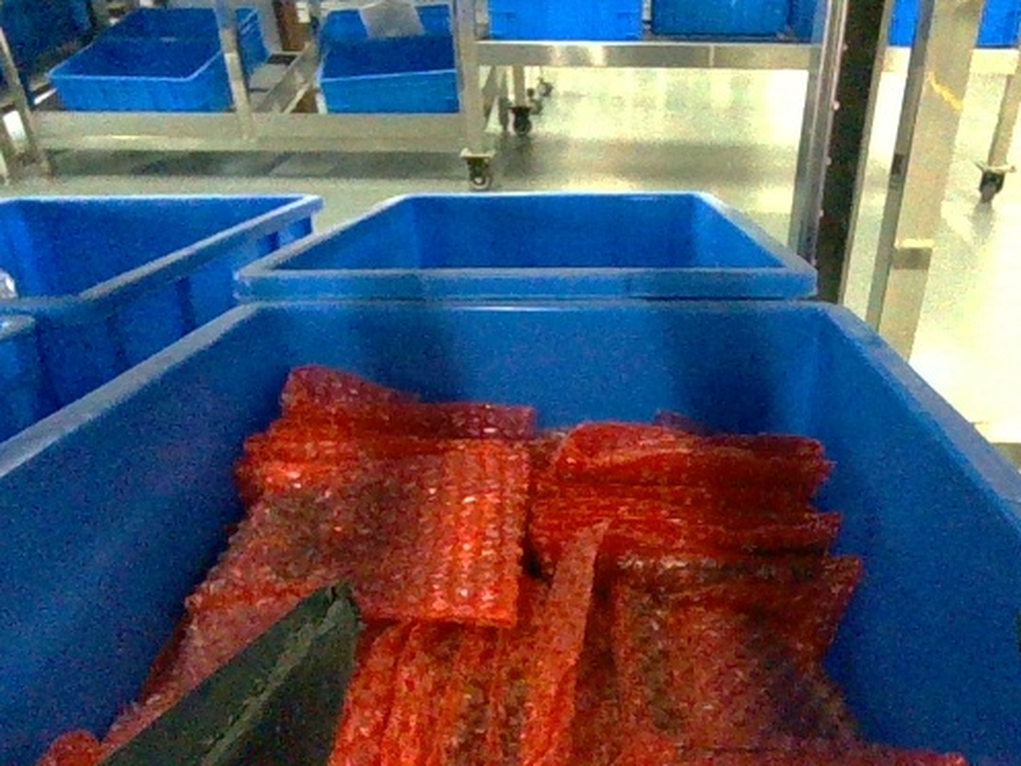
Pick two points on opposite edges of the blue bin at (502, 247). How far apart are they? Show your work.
Actual size ≈ 35.0 cm
Endpoints: (289, 247), (783, 247)
Size in pixels = 783 − 289 = 494 px
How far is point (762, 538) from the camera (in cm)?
38.3
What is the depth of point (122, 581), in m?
0.322
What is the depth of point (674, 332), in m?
0.482
